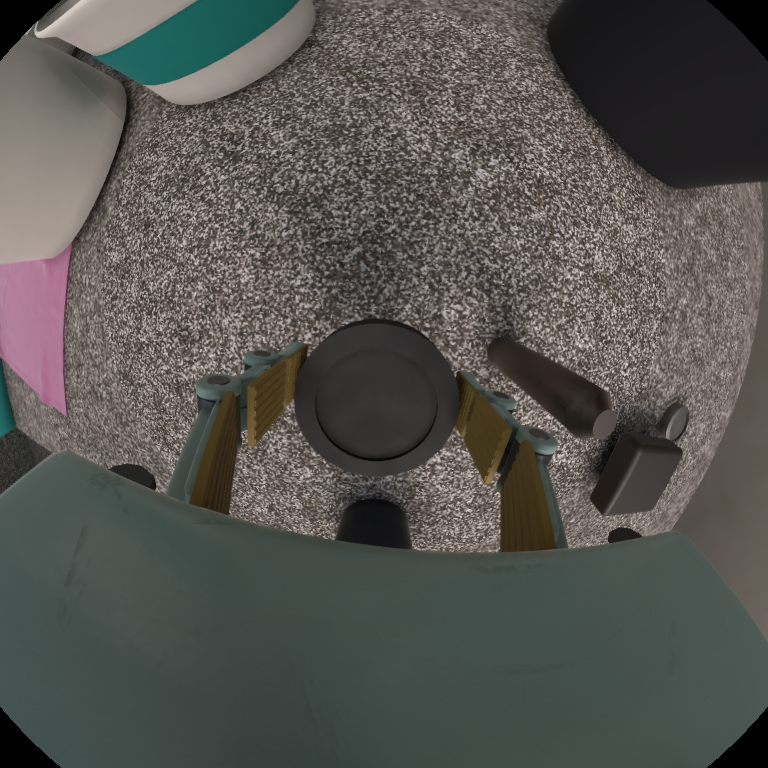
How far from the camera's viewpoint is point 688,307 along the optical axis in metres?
0.292

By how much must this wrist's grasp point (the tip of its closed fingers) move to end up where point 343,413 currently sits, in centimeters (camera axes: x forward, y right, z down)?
(-0.1, -2.4, 1.8)

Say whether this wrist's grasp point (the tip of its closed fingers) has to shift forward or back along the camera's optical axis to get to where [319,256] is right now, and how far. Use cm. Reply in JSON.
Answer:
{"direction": "forward", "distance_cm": 8.8}

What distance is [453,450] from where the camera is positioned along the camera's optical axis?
0.362 m

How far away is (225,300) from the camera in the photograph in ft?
0.987

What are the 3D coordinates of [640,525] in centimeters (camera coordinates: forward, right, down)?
(43.9, 55.9, 30.9)

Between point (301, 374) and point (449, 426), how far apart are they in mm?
104

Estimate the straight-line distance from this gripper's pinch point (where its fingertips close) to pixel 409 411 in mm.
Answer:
26

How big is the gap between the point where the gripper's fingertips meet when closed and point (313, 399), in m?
0.044

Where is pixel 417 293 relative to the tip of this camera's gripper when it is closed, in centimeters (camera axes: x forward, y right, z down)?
(10.1, 3.8, -9.5)

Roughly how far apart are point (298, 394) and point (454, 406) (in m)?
0.103

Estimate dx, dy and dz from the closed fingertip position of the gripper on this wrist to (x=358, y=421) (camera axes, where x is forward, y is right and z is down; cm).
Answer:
(0.1, -1.4, 2.3)

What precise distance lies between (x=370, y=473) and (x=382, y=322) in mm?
107

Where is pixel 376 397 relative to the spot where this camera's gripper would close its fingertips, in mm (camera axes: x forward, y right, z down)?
(-4, -2, 7)

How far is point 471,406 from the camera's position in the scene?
0.181 m

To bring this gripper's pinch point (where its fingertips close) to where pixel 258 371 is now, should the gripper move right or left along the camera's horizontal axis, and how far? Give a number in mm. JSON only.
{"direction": "left", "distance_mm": 60}

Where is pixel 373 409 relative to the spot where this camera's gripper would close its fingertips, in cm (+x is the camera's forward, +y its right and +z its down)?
(-0.2, -0.4, 1.5)

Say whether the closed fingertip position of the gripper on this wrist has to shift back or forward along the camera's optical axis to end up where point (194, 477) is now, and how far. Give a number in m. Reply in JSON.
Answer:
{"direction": "back", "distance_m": 0.137}

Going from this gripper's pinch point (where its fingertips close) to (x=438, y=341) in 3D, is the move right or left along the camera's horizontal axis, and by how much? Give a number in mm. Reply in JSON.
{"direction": "right", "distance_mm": 61}

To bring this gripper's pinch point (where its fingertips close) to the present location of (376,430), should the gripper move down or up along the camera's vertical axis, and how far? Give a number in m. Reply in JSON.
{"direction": "down", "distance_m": 0.030}
